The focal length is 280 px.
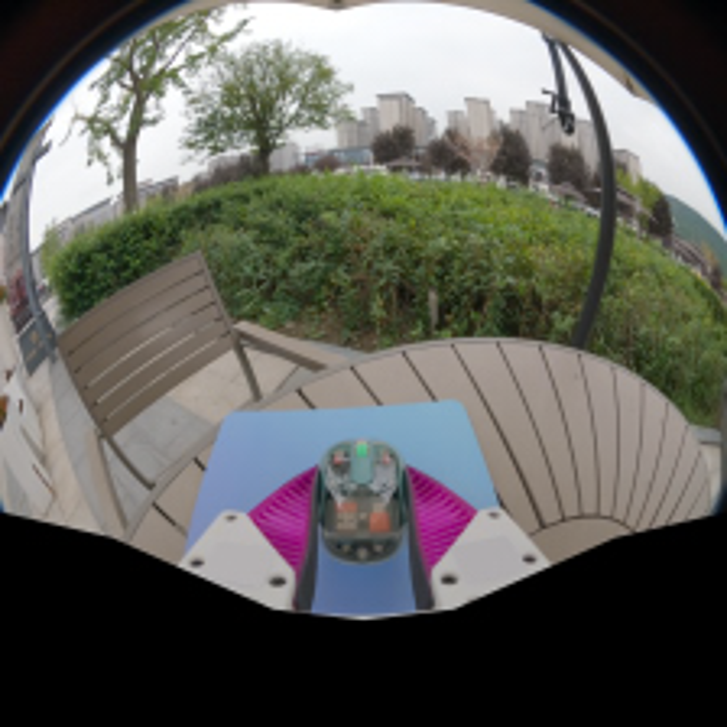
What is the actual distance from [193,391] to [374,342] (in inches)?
45.53

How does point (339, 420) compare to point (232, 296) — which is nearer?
point (339, 420)

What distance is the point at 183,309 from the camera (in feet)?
1.968

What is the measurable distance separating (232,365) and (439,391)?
1.662m

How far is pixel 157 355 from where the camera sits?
1.812 ft

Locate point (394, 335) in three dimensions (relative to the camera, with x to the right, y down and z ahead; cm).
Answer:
(18.1, -15.9, 168.5)

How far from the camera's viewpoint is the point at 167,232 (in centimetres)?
224.3

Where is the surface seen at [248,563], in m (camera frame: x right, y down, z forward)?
(-0.037, 0.063, 0.067)

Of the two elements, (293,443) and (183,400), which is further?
(183,400)

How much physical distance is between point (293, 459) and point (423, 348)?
222mm

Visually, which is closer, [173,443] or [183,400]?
[173,443]

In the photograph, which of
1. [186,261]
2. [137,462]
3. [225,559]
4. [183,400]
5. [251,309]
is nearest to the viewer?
[225,559]

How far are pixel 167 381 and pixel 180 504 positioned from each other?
1.630 ft

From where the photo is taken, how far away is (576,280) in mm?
1124

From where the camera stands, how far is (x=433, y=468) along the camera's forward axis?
22.5cm

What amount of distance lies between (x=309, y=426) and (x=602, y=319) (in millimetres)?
1655

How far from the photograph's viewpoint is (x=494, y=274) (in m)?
1.239

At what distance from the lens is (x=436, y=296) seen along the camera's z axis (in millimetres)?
1498

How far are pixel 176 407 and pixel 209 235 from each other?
1.385 meters

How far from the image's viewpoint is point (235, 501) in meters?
0.204

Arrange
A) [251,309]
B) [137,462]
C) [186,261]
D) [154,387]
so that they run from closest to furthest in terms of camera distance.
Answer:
[154,387] → [186,261] → [137,462] → [251,309]

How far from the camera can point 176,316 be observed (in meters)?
0.588

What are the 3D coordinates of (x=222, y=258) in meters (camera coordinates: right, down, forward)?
(-1.086, -0.802, 1.881)
